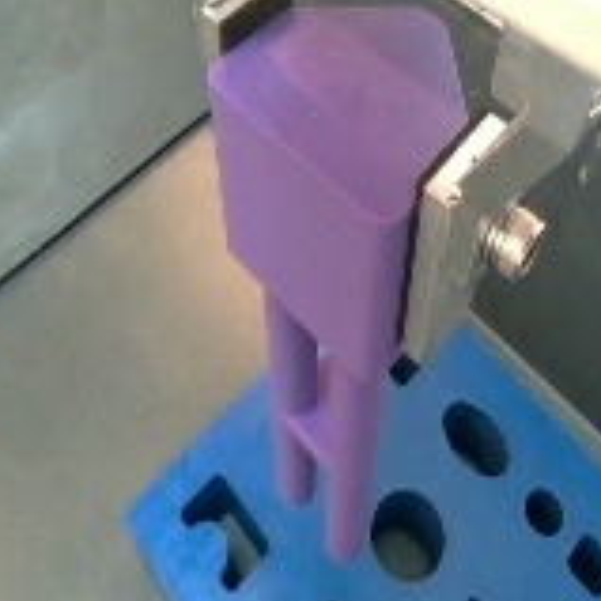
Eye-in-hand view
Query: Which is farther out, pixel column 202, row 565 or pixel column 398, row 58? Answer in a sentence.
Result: Of pixel column 202, row 565 and pixel column 398, row 58, the camera is farther from pixel column 202, row 565.
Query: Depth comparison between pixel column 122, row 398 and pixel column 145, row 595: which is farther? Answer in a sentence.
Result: Of pixel column 122, row 398 and pixel column 145, row 595, the one sitting further away is pixel column 122, row 398.
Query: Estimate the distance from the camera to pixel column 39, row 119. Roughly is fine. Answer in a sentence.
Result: The depth at pixel column 39, row 119 is 51 cm.
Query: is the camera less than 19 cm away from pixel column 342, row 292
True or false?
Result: true
